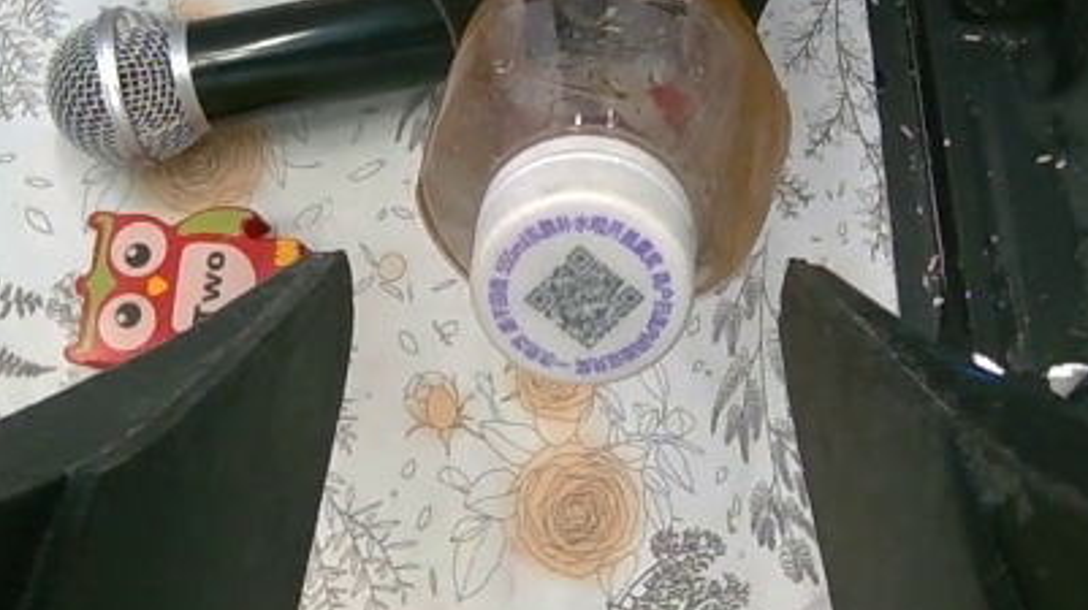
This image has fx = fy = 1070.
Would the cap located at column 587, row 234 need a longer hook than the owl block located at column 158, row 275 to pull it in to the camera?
no
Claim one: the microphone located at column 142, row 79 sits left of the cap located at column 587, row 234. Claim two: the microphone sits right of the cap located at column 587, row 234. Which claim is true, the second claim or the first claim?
the first claim
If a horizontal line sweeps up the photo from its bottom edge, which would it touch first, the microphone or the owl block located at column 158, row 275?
the owl block
